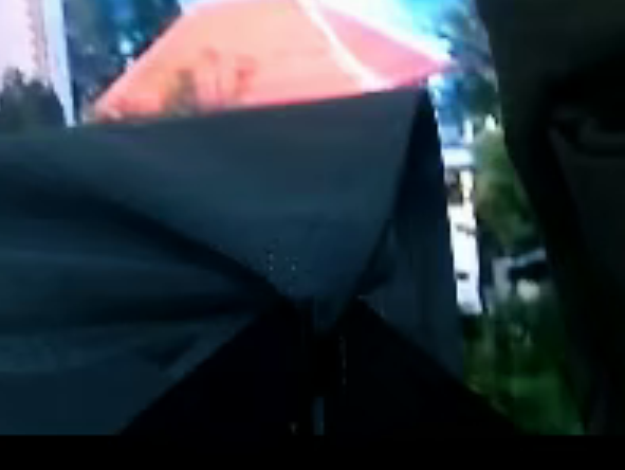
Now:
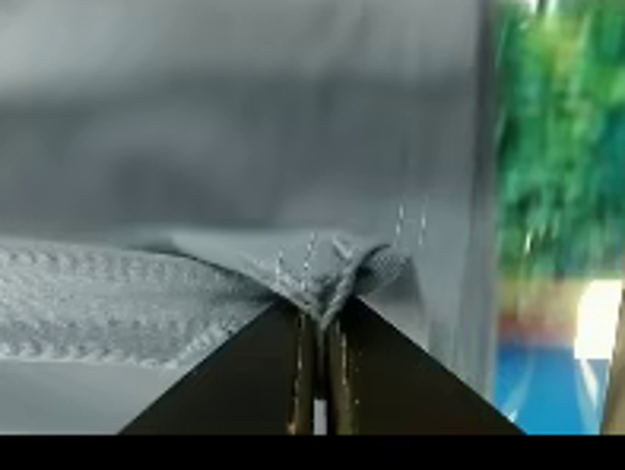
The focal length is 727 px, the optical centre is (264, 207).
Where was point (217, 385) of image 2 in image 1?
on the gripper
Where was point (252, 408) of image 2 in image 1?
on the gripper
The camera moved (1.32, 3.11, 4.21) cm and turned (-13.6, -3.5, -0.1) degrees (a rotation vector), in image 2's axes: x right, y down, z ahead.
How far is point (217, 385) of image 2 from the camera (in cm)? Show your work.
In image 1: it moves with the camera, so can't triangulate
Depth by eye ≈ 11.6 cm
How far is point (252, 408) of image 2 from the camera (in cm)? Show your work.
In image 1: it moves with the camera, so can't triangulate
Depth by eye ≈ 10.9 cm
